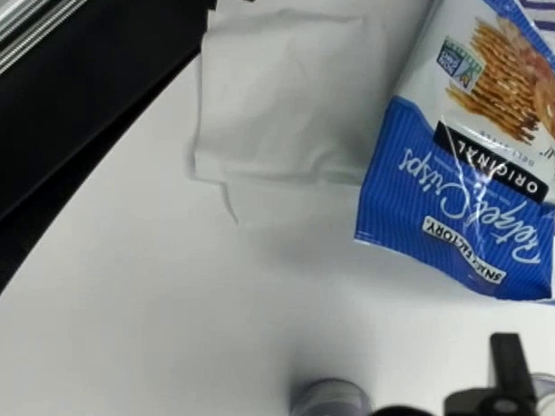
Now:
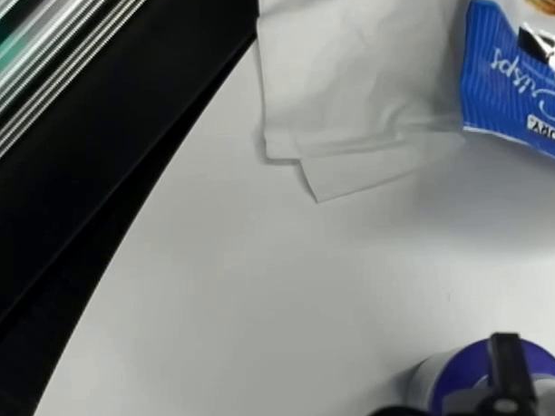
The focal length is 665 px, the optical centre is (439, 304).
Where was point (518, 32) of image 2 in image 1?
[436, 126]
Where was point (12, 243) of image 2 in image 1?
out of view
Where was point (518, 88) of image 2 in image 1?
[422, 187]
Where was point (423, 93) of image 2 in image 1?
[351, 143]
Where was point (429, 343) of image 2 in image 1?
[322, 369]
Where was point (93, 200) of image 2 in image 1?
[20, 191]
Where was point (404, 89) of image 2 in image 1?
[335, 133]
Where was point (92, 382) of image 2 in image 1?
[2, 362]
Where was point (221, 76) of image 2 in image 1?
[161, 85]
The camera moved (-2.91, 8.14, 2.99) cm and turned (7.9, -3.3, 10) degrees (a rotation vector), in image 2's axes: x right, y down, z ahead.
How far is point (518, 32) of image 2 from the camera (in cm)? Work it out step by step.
Match in image 1: (436, 126)
Lens distortion: small
Corrected for the turn = (436, 126) rotated by (-7.9, 3.3, -10) degrees = (452, 221)
Parallax in y = 221 − 32 = 189 px
Pixels from centre = 221 − 304 = -83 px
Depth = (focal length × move down − pixels from centre × move ahead) ÷ parallax = (665 × 8.14 − (-83) × 2.99) ÷ 189 = (5413.1 − (-248.17)) ÷ 189 = 5661.27 ÷ 189 = 30.0 cm
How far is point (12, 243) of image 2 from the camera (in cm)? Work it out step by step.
Match in image 1: out of view, so can't triangulate
Depth by eye ≈ 33.8 cm
